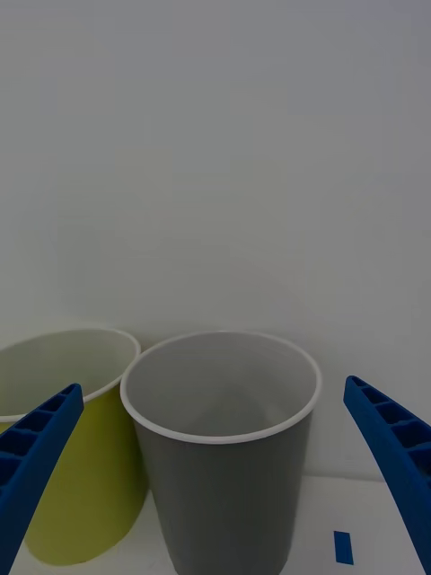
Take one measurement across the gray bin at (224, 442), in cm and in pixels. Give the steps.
True size ≈ 15.6 cm
Edge pixels: (143, 453), (303, 453)
Apparent size = 303 − 143 = 160 px
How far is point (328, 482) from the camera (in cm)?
51.1
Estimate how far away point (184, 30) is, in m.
0.377
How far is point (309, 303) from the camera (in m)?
0.442
